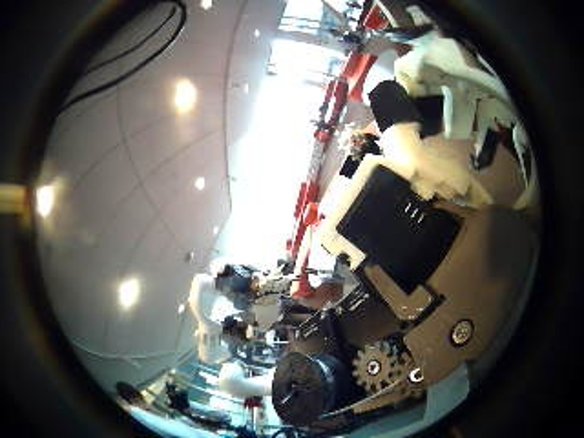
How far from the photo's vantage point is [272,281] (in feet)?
0.98

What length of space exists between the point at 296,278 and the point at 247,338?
185 mm

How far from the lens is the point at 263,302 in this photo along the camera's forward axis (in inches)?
11.17

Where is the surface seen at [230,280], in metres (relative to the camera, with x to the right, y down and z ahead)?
(-0.139, 0.158, 0.304)

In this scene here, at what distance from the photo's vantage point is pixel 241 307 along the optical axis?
0.863ft

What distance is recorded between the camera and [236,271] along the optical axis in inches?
12.87

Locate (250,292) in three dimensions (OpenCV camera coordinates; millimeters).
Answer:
(-84, 176, 284)

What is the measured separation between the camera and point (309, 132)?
4.67 meters

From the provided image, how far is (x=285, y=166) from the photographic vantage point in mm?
4763

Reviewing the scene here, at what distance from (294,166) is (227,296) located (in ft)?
16.31

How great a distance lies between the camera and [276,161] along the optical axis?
4.68m

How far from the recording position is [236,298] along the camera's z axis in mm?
274

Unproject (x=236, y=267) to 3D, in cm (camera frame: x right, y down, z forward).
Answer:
(-14.1, 14.2, 35.2)

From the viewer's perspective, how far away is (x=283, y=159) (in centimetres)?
470.7
